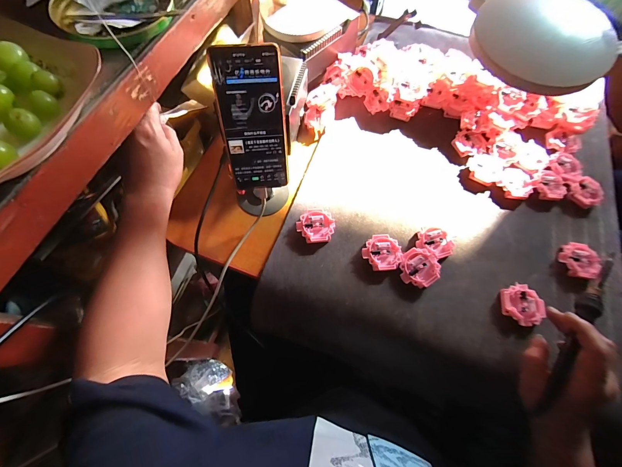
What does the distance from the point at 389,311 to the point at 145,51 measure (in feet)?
1.42

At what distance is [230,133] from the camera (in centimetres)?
34.4

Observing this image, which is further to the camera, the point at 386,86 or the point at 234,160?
the point at 386,86

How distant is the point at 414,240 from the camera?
418 mm

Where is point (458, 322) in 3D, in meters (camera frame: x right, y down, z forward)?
(0.197, 0.119, 0.379)

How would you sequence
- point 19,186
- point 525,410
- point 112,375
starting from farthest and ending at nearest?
point 525,410, point 112,375, point 19,186

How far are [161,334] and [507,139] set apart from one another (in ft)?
2.00

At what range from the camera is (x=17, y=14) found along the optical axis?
0.967 ft

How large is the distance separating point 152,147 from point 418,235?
37.6 centimetres

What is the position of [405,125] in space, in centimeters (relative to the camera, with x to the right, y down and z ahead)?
(17.6, -20.0, 52.6)

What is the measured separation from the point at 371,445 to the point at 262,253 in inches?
10.73

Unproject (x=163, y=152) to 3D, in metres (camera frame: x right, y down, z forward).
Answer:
(-0.184, -0.101, 0.352)

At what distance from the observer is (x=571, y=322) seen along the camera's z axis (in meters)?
0.31

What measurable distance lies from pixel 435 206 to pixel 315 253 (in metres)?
0.25

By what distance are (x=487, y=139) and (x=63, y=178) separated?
0.60 m

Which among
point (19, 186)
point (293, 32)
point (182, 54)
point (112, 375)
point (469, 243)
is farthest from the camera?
point (293, 32)

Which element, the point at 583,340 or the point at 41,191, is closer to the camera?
the point at 41,191

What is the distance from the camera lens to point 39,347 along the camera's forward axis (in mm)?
301

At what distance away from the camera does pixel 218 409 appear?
0.82m

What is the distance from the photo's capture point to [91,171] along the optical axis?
0.30m

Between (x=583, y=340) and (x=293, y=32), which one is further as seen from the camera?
(x=293, y=32)

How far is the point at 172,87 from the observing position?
46.9cm

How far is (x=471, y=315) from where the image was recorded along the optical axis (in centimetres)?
38.3
